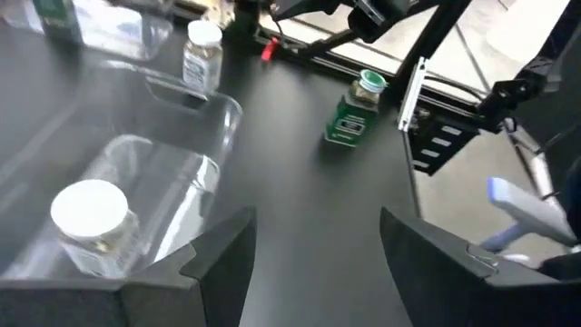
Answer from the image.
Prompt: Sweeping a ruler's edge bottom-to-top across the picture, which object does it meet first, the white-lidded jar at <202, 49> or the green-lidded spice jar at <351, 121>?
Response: the green-lidded spice jar

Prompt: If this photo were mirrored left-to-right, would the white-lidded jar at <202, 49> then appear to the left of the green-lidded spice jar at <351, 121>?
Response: no

